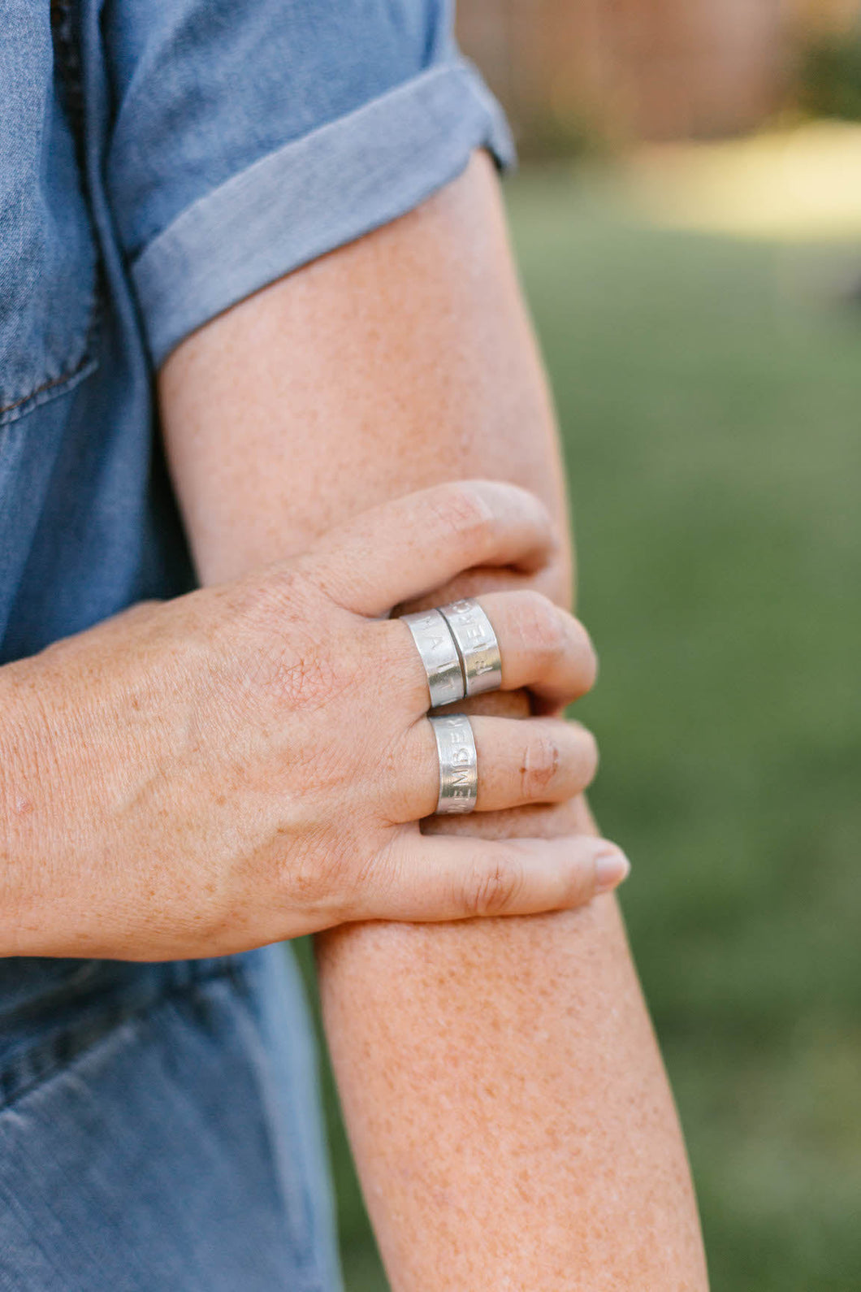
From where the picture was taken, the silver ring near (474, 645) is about 15.2 inches away.
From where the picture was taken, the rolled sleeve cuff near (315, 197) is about 15.1 inches away.
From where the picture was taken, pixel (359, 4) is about 15.1 inches away.
